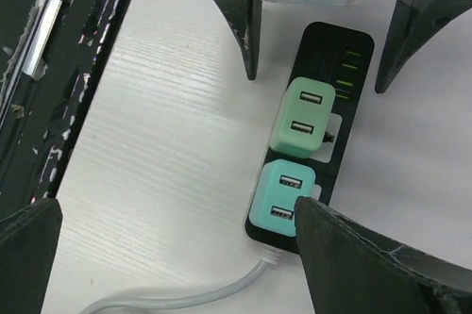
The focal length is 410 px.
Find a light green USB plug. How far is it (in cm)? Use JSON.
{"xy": [307, 103], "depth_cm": 23.0}
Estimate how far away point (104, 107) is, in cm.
32.8
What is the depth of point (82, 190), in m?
0.32
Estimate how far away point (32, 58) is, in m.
0.34
